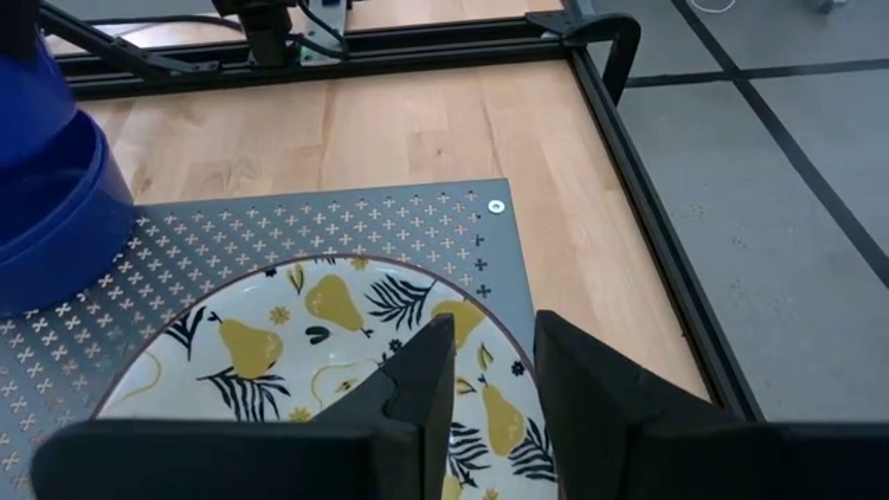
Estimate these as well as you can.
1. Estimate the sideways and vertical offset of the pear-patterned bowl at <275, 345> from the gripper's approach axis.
Left: 6.8 cm and down: 2.7 cm.
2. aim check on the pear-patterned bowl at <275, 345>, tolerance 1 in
No.
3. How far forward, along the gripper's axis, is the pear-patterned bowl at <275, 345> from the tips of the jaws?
About 3.6 cm.
